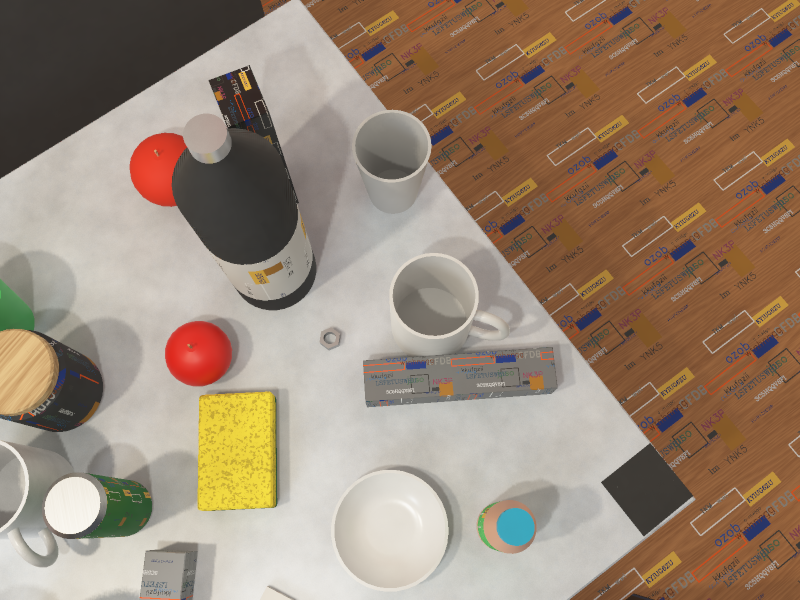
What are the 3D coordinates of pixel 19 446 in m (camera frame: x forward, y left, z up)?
(0.728, 0.336, -0.129)

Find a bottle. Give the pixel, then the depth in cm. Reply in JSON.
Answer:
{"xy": [244, 212], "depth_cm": 61.4}

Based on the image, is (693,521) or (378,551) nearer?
(378,551)

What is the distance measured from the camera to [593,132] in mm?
1645

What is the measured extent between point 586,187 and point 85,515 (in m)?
1.199

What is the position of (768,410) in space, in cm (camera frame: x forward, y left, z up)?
(149.8, -67.0, -20.1)

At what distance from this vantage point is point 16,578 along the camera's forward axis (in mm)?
781

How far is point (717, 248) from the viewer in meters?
1.580

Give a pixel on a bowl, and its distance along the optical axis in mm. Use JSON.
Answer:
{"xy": [389, 530], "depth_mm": 787}

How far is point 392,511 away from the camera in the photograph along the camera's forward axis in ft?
2.598

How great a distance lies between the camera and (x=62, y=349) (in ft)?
2.439

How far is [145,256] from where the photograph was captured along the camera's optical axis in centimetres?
86.5

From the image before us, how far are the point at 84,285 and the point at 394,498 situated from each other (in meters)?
0.388

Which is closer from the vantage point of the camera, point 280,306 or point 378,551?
point 378,551

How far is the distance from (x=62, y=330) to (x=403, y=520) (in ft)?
1.301

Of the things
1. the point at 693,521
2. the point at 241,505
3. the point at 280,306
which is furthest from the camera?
the point at 693,521

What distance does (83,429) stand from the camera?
32.20 inches

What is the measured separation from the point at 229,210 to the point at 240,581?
375 mm

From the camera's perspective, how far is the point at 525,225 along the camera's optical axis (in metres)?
1.594
